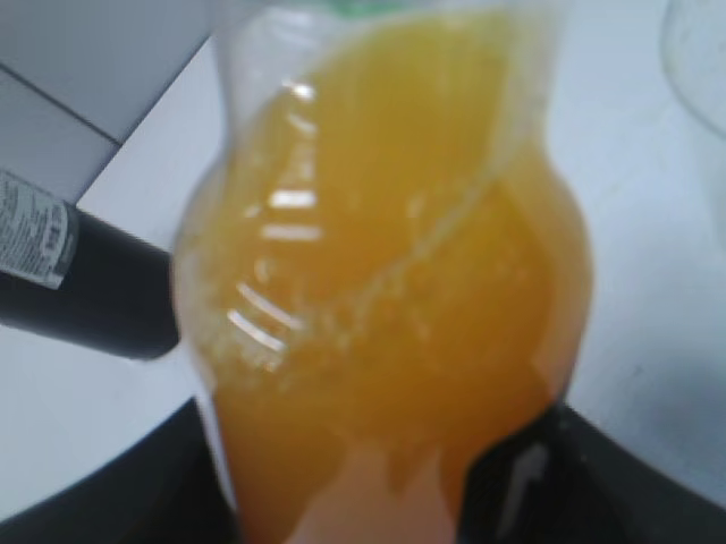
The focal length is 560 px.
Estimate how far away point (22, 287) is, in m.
0.23
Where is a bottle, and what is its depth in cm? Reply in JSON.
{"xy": [84, 283], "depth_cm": 24.5}
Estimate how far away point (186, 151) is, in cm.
35.8
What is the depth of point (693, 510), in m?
0.07
